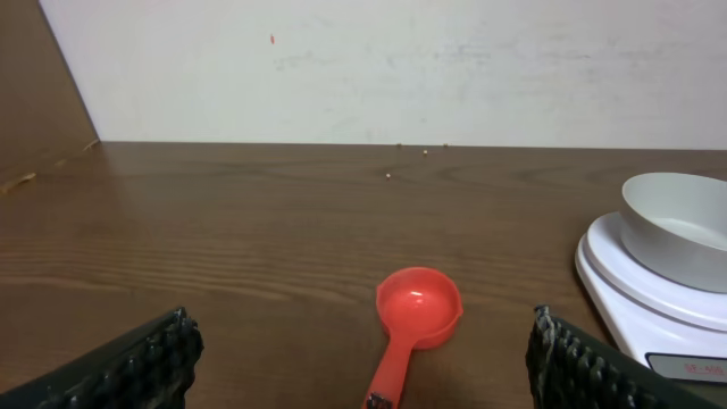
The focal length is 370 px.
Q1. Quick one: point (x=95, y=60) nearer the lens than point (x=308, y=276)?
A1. No

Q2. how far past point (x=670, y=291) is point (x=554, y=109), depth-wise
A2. Approximately 0.289 metres

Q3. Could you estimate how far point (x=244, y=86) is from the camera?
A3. Approximately 0.588 metres

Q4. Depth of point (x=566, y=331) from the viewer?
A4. Approximately 0.086 metres

